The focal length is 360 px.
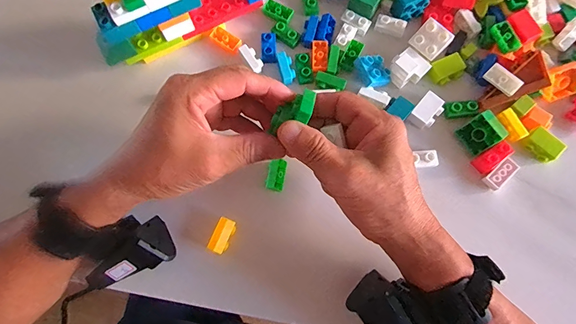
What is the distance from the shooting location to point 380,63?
1.213ft

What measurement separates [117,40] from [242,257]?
0.242 m

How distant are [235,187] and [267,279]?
0.313 feet

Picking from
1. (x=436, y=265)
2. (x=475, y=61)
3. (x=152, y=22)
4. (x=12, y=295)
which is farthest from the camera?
(x=475, y=61)

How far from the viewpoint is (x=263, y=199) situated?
355 millimetres

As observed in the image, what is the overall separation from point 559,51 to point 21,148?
0.578 meters

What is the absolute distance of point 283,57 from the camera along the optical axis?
379 millimetres

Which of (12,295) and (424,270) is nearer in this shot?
(424,270)

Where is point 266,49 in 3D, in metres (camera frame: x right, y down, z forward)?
(-0.023, -0.119, 0.378)

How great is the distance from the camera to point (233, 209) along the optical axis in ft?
1.151

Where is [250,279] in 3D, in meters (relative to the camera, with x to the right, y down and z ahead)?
(-0.036, 0.114, 0.347)

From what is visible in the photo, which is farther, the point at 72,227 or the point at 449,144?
the point at 449,144

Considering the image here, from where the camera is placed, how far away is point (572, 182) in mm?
368

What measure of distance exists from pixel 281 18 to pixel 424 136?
0.198 metres

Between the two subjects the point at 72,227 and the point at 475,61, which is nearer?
the point at 72,227

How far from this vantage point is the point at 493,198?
1.166ft

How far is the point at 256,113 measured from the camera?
312 millimetres

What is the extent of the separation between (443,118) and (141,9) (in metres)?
0.308

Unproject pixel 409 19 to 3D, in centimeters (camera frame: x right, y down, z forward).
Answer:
(13.2, -15.5, 38.8)

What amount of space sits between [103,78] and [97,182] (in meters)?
0.169

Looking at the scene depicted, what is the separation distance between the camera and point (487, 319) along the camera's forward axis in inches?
9.92

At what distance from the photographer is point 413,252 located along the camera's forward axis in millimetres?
253

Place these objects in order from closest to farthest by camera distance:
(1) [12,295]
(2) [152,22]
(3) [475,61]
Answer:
(1) [12,295] < (2) [152,22] < (3) [475,61]
